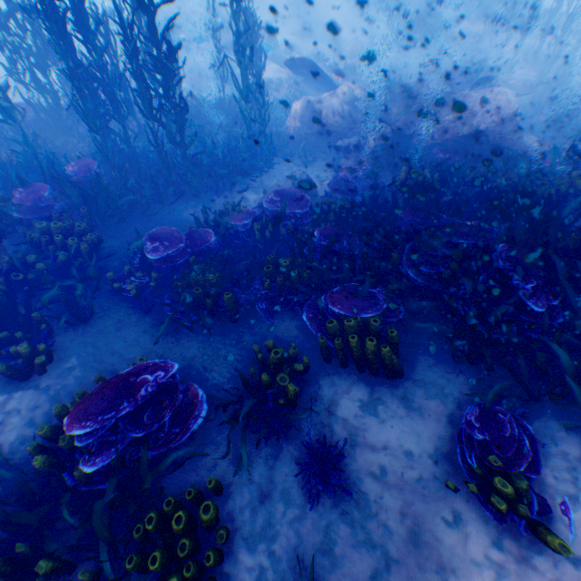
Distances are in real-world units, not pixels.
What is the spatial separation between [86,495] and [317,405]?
2.99 metres

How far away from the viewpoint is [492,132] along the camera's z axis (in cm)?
954

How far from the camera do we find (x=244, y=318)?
5.38m

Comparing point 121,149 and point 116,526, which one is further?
point 121,149

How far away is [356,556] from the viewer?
9.74 ft

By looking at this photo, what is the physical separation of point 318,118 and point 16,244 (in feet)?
34.4

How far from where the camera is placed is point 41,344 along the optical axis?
4504mm

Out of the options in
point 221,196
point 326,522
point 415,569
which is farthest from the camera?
point 221,196

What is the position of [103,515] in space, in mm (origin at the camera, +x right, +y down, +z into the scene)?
(-1788, 2144, 2771)

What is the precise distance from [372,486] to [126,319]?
4861mm

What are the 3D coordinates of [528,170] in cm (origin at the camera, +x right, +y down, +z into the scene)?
(695, -351, 848)

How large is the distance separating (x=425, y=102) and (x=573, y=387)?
11725 millimetres

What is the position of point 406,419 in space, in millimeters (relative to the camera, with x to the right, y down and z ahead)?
(1479, 1653, 3711)

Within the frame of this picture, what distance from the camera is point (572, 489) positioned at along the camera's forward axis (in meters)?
2.81

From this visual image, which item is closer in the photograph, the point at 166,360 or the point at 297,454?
the point at 297,454

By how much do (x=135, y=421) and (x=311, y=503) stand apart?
2.26m

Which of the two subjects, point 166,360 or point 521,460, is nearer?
point 521,460

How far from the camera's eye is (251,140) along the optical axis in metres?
10.2

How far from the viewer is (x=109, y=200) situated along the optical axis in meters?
7.50

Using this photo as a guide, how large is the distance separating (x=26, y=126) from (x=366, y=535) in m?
14.2

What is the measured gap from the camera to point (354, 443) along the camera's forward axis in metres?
3.70

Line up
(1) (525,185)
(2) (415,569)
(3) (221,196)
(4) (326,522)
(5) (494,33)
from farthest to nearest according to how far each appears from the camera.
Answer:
(5) (494,33) → (3) (221,196) → (1) (525,185) → (4) (326,522) → (2) (415,569)

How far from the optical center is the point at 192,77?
23.2 metres
